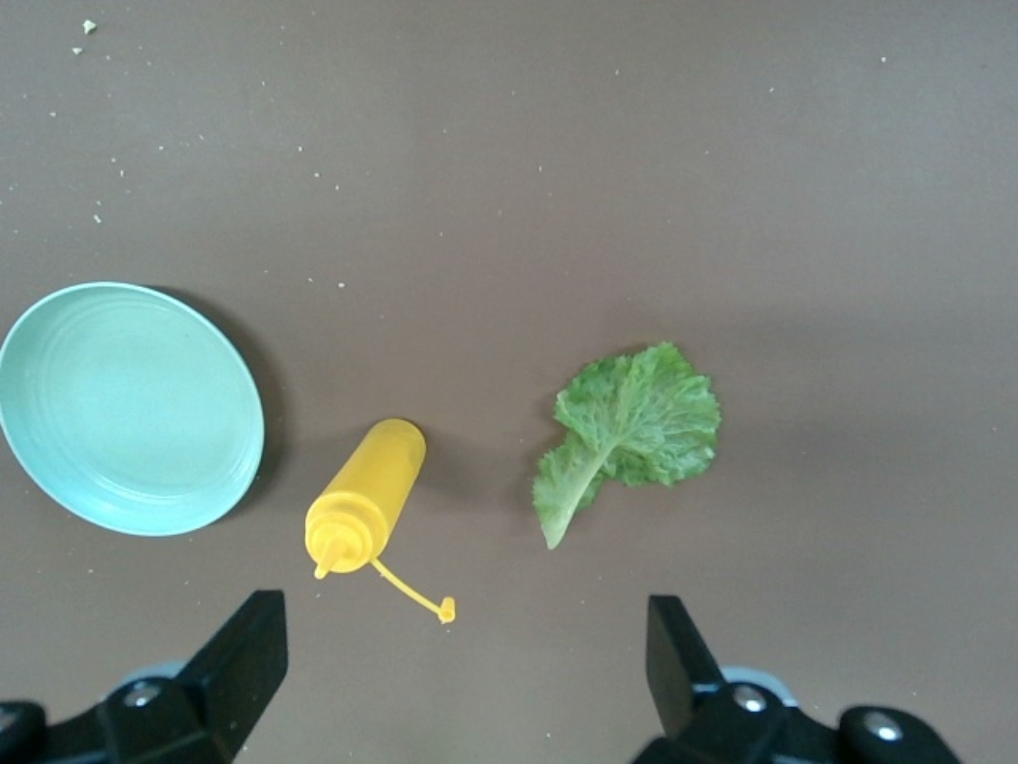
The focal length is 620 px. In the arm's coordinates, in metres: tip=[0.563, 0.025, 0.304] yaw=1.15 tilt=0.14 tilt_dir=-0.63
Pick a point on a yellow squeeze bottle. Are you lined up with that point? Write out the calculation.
Yellow squeeze bottle: pixel (352, 521)
Where the gripper would land: (506, 361)
Offset right in the picture ~ -0.079 m
Offset up in the picture ~ -0.055 m
Picture right, in the arm's axes = (cos(yaw), sin(yaw)) = (cos(1.15), sin(1.15)) = (0.408, 0.913)
Picture up, in the arm's axes = (-sin(yaw), cos(yaw)) = (-0.913, 0.408)
Move = offset right * picture right + offset up * picture up = -0.079 * (0.408, 0.913) + (-0.055) * (-0.913, 0.408) = (0.018, -0.095) m
Goal = tip + move = (0.563, 0.025) + (0.018, -0.095) = (0.581, -0.070) m
Length of the move = sqrt(0.018**2 + (-0.095)**2) = 0.097 m
Lined up (within 0.02 m)? 0.097 >= 0.02, so no
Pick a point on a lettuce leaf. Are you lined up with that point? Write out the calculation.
Lettuce leaf: pixel (641, 414)
Where the gripper would land: (506, 361)
Offset right in the picture ~ 0.100 m
Offset up in the picture ~ -0.036 m
Picture right, in the arm's axes = (cos(yaw), sin(yaw)) = (cos(1.15), sin(1.15)) = (0.408, 0.913)
Picture up, in the arm's axes = (-sin(yaw), cos(yaw)) = (-0.913, 0.408)
Move = offset right * picture right + offset up * picture up = 0.100 * (0.408, 0.913) + (-0.036) * (-0.913, 0.408) = (0.074, 0.077) m
Goal = tip + move = (0.563, 0.025) + (0.074, 0.077) = (0.637, 0.102) m
Length of the move = sqrt(0.074**2 + 0.077**2) = 0.107 m
Lined up (within 0.02 m)? 0.107 >= 0.02, so no
